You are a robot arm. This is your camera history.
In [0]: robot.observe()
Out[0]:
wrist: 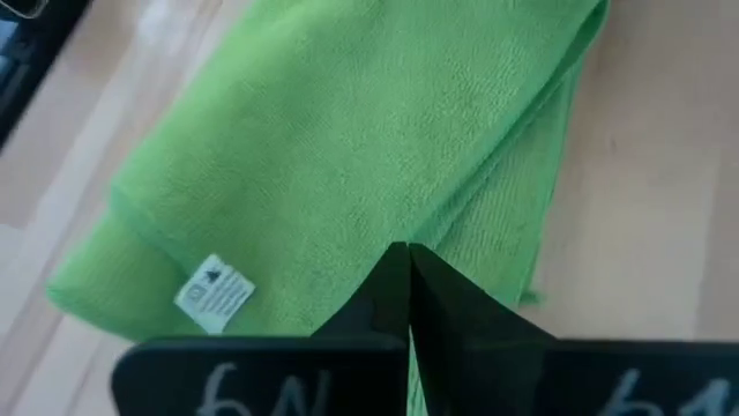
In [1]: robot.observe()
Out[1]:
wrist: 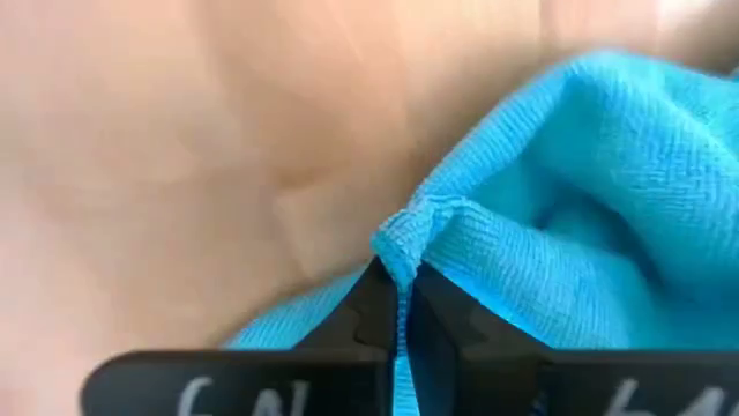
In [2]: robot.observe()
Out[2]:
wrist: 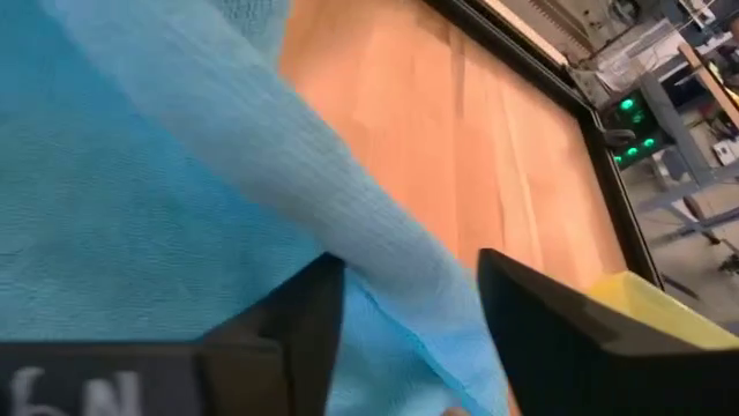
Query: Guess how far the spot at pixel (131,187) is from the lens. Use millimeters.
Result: About 150 mm.
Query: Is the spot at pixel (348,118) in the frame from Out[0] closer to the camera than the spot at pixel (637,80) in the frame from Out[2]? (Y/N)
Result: Y.
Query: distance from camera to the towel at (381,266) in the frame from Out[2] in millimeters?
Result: About 102 mm.
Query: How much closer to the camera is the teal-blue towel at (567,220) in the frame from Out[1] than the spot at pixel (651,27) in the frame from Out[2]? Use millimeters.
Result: 3165 mm.
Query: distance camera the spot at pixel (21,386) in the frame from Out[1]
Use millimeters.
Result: About 110 mm.
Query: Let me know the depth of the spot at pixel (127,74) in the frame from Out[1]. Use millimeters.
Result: About 82 mm.
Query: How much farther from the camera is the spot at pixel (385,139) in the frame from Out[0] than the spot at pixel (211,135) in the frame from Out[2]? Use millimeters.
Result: 60 mm.
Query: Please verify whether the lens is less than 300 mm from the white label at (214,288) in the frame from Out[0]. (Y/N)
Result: Y.
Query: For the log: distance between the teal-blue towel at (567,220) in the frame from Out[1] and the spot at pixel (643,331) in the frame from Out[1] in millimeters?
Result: About 38 mm.
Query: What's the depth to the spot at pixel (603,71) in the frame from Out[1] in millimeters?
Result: About 102 mm.
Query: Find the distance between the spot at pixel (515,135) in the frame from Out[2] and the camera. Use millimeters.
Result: About 389 mm.
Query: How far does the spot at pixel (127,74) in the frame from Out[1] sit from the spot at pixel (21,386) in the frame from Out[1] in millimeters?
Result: About 100 mm.
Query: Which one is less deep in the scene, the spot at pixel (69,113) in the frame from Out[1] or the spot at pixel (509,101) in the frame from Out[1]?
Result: The spot at pixel (69,113) in the frame from Out[1].
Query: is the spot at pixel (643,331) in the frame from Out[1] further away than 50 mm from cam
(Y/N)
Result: Y.
